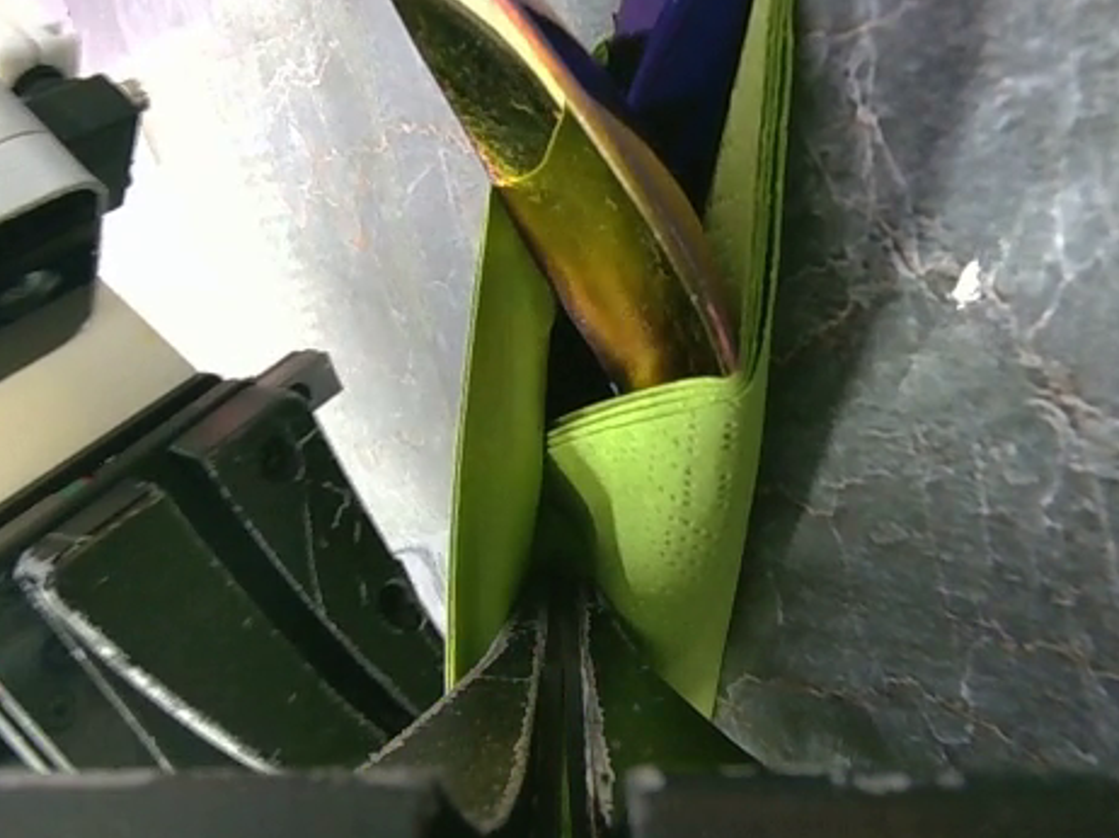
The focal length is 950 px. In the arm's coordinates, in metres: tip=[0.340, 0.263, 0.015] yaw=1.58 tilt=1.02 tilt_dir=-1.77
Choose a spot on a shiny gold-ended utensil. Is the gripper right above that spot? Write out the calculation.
Shiny gold-ended utensil: at (611, 228)
Going straight down, the gripper lands at: (619, 575)
Offset right in the image: about 0.016 m
Offset up in the image: about 0.070 m
Image right, in the arm's axes = (cos(yaw), sin(yaw)) = (cos(1.58), sin(1.58)) = (-0.009, 1.000)
Image up, in the arm's axes = (-sin(yaw), cos(yaw)) = (-1.000, -0.009)
Move = offset right * image right + offset up * image up = 0.016 * (-0.009, 1.000) + 0.070 * (-1.000, -0.009) = (-0.070, 0.015) m
New position = tip + move = (0.340, 0.263) + (-0.070, 0.015) = (0.270, 0.278) m
Length of the move = sqrt((-0.070)^2 + 0.015^2) = 0.072 m
Lined up (within 0.02 m)? 0.072 >= 0.02, so no
